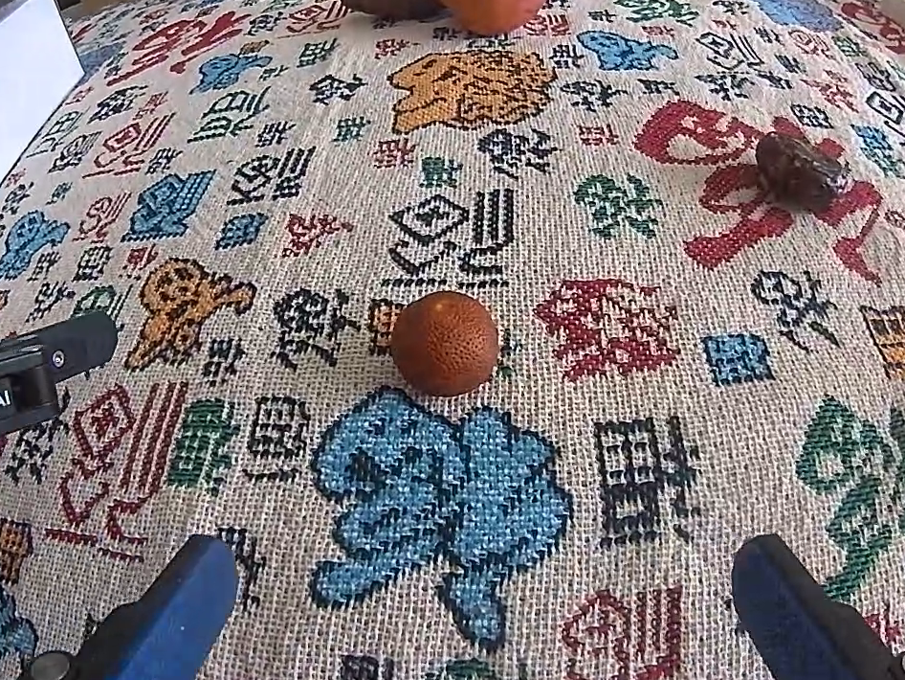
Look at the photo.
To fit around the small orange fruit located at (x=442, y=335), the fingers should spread 3 centimeters.
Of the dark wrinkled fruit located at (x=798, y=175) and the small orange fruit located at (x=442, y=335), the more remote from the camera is the dark wrinkled fruit.
